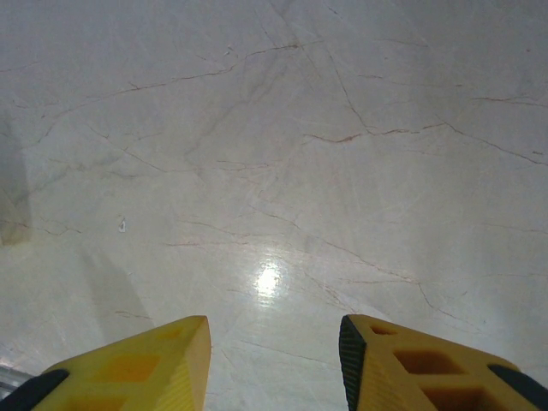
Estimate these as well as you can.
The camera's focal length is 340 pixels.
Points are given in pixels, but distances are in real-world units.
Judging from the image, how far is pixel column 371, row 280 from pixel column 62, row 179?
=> 21.5 cm.
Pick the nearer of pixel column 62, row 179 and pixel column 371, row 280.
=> Pixel column 371, row 280.
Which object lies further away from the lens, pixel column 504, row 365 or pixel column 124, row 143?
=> Pixel column 124, row 143.
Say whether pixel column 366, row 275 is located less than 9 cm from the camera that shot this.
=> No.
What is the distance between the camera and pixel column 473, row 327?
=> 18.5 cm.
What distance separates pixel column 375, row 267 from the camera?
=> 19.0 cm.
